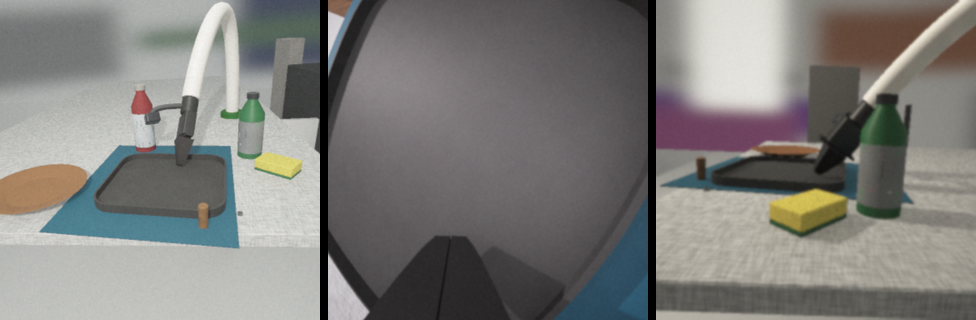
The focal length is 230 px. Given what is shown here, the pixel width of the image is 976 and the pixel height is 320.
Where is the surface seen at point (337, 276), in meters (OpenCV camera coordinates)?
(-0.170, 0.135, 0.203)

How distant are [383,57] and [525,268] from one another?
0.177 m

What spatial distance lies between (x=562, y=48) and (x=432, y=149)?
90 millimetres

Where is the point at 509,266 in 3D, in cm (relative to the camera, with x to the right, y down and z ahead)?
(1.1, 5.4, 11.0)

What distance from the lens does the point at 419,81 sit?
13.9cm

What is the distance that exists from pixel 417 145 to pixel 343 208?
0.364 ft

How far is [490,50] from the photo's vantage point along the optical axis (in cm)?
11.7

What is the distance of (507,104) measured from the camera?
11.2 cm

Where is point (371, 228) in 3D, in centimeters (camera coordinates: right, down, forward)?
(-9.1, 5.4, 16.0)

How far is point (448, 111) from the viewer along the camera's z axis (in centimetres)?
12.8

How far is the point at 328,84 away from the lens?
18.1cm

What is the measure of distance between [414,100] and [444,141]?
3.8 cm

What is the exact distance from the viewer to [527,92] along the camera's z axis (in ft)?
0.353

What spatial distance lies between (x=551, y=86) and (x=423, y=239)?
0.374 feet

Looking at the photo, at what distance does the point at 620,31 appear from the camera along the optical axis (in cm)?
8.6

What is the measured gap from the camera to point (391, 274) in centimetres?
15.0

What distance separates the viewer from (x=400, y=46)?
5.90 inches
